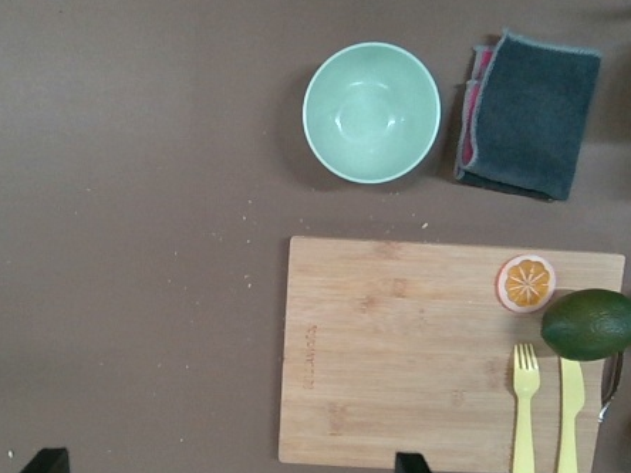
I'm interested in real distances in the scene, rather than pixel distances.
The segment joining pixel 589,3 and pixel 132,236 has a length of 487 mm.
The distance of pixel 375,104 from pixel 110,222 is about 282 mm.
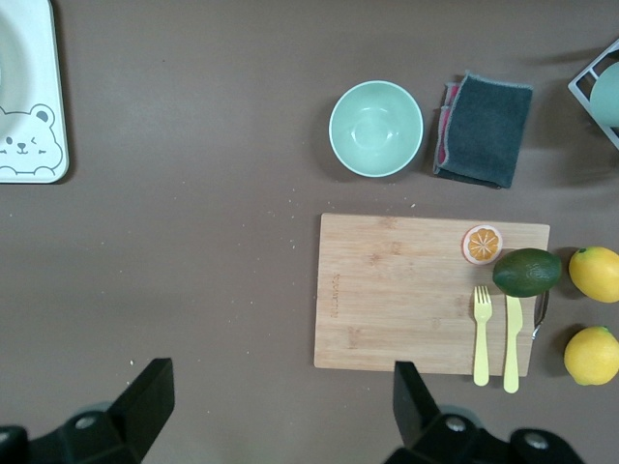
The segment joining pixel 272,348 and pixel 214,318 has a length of 101 mm.
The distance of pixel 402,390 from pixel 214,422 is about 573 mm.
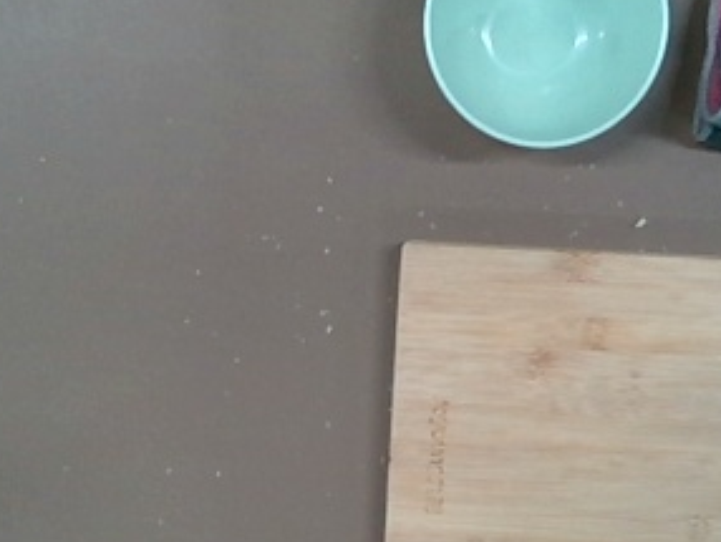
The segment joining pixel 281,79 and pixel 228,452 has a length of 215 mm.
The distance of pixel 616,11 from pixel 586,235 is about 122 mm.
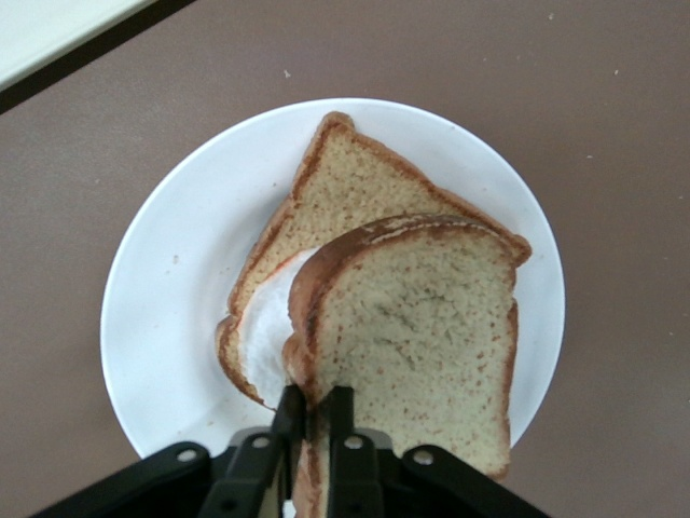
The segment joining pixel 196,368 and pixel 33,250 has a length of 95 mm.
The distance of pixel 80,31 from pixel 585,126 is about 257 mm.
